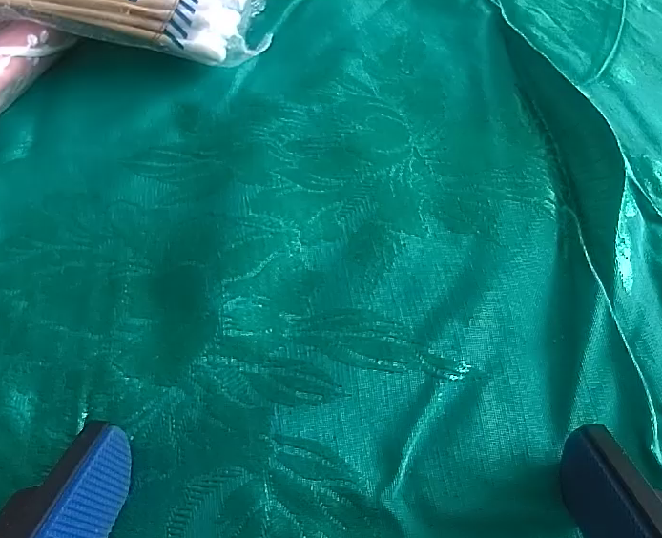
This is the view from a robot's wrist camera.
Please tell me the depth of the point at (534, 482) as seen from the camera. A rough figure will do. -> approx. 11cm
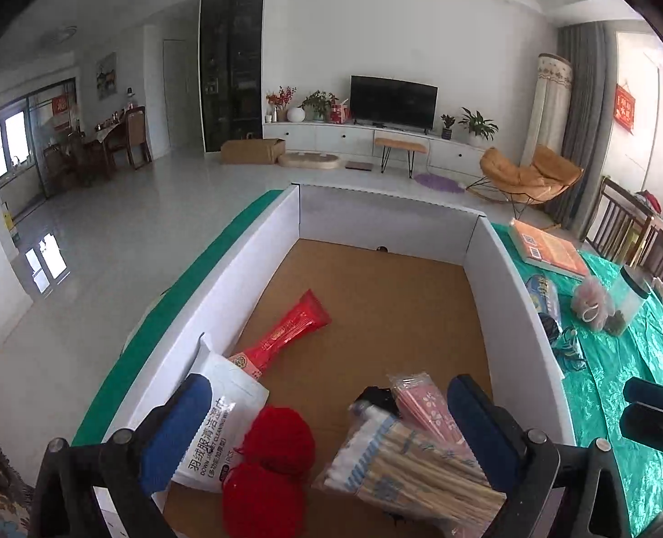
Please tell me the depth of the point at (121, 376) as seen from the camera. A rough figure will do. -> approx. 21cm
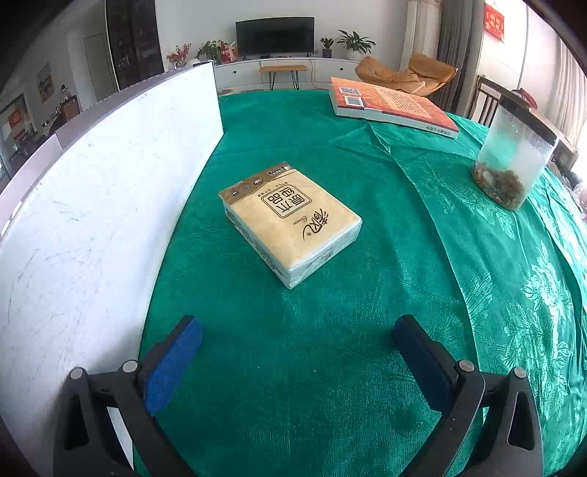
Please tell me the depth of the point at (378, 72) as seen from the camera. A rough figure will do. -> approx. 139cm
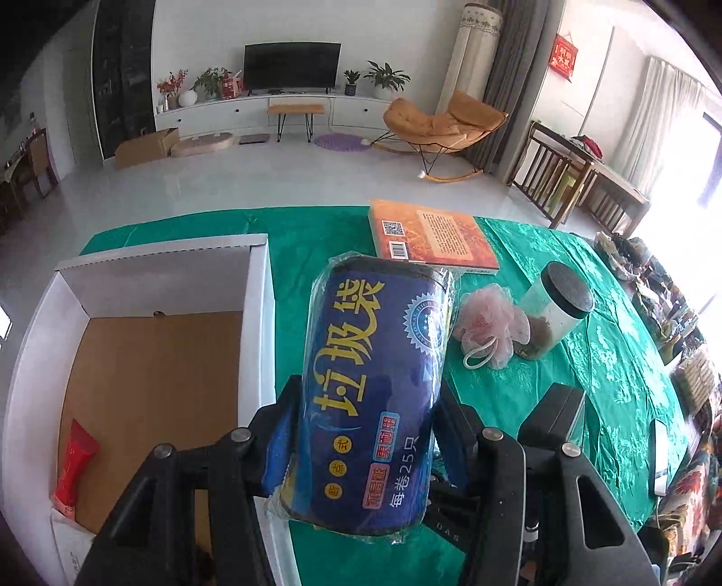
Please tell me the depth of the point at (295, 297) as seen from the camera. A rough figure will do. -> approx. 34cm
